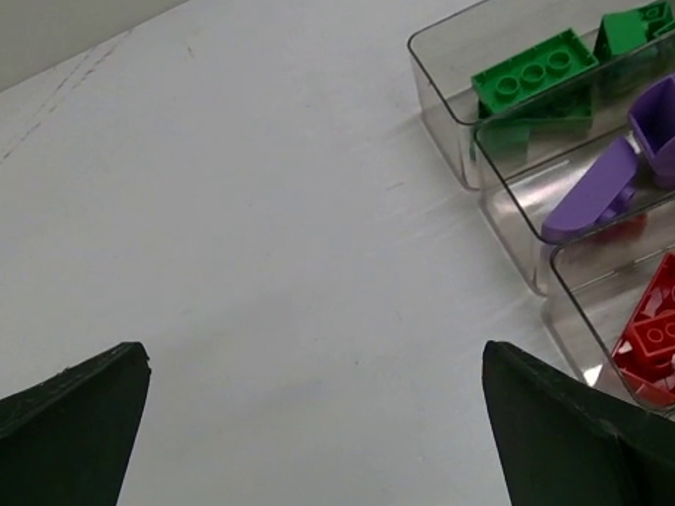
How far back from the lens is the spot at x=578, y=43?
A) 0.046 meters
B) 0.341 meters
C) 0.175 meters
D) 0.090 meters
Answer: B
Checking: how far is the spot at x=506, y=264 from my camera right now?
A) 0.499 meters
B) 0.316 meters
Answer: B
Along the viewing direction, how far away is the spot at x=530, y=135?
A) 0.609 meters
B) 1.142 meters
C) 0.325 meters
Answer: C
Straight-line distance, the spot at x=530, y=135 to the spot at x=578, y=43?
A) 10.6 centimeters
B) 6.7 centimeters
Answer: B
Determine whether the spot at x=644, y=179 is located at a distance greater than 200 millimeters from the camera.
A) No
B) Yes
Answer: B
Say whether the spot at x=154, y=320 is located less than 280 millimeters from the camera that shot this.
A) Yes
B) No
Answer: B
